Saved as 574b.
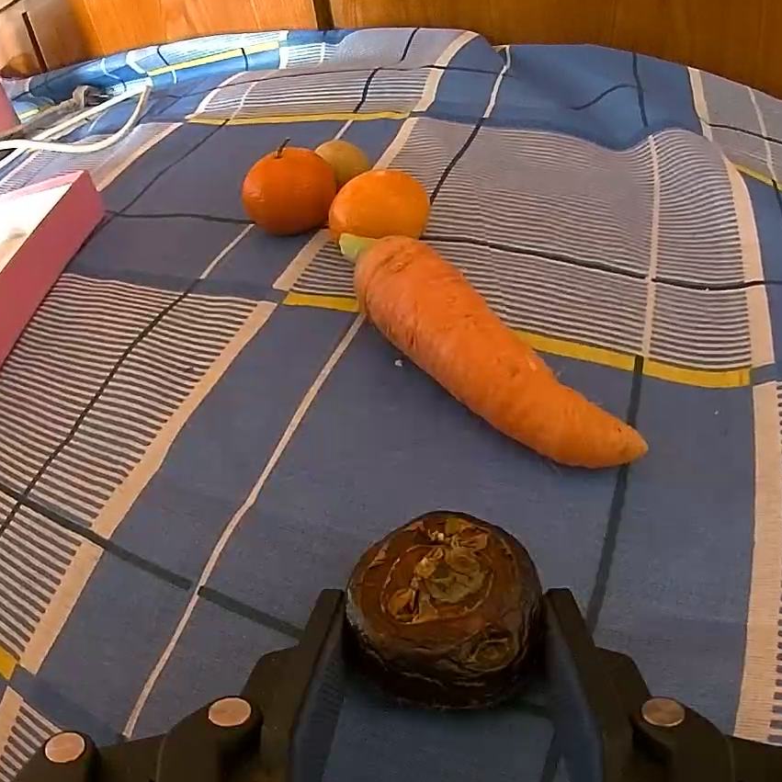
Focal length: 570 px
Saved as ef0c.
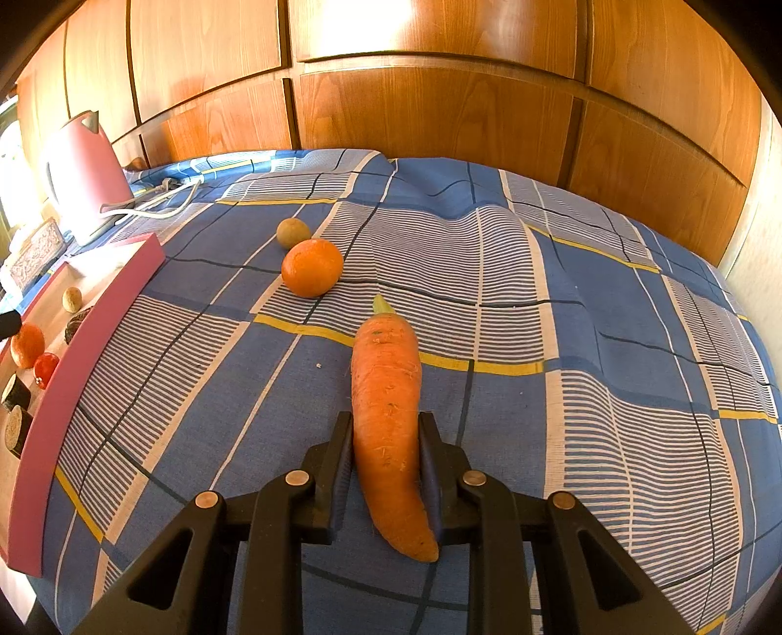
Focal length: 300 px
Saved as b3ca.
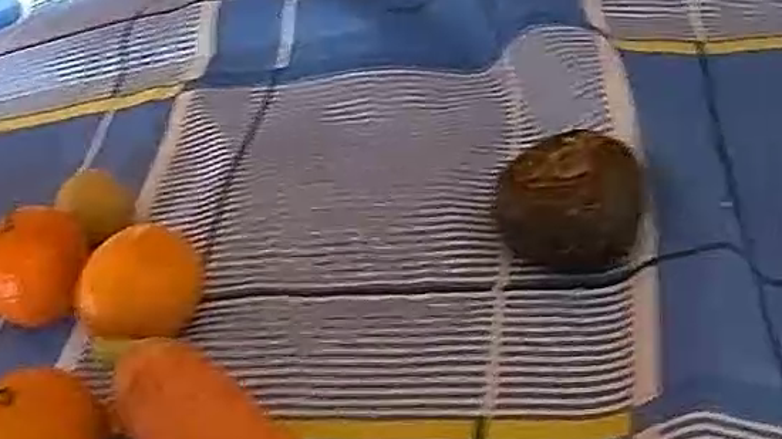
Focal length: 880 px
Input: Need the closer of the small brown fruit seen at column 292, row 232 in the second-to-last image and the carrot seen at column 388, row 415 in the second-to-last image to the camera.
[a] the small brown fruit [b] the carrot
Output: b
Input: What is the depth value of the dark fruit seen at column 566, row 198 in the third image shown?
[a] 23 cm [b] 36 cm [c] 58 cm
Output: a
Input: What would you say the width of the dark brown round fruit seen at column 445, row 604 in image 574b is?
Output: 4 cm.
